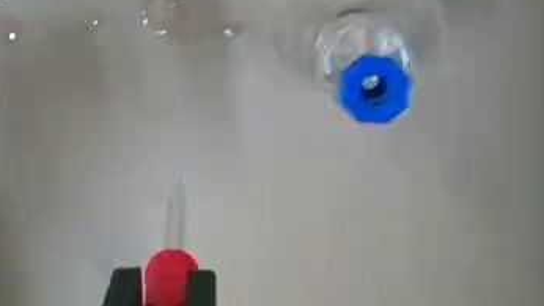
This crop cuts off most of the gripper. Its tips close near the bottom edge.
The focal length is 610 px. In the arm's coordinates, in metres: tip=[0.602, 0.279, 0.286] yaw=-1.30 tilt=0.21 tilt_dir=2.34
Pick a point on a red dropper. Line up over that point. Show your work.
Red dropper: at (165, 291)
Spot straight below the gripper: (263, 77)
Error right in the picture ≈ 0.002 m
Error up in the picture ≈ 0.006 m (as if seen from straight overhead; perspective puts the point's pixel below the landing spot)
Picture right, in the arm's axes = (cos(yaw), sin(yaw)) = (cos(-1.30), sin(-1.30)) = (0.267, -0.964)
Picture up, in the arm's axes = (-sin(yaw), cos(yaw)) = (0.964, 0.267)
Move = error right × picture right + error up × picture up = 0.002 × (0.267, -0.964) + 0.006 × (0.964, 0.267) = (0.006, 0.000) m
Goal = tip + move = (0.602, 0.279) + (0.006, 0.000) = (0.608, 0.279) m
Length of the move = √(0.006² + 0.000²) = 0.006 m
Lined up to begin with (within 0.02 m)? 0.006 < 0.02, so yes
